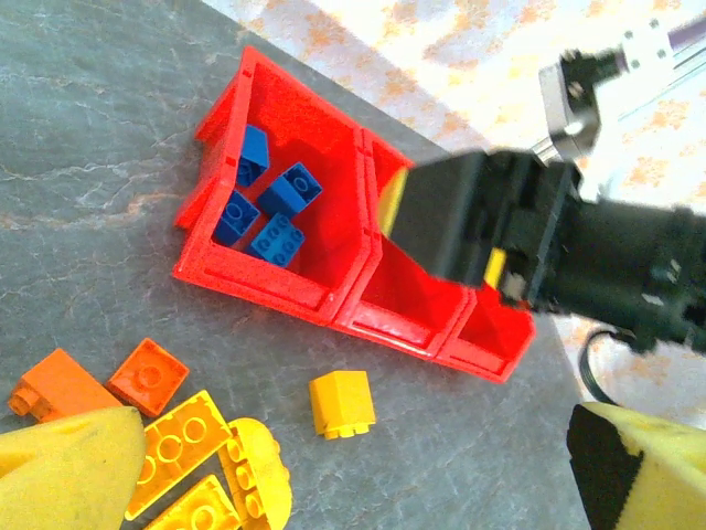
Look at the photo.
depth of the yellow cube at x=341, y=403 = 0.299 meters
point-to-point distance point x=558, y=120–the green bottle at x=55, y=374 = not in view
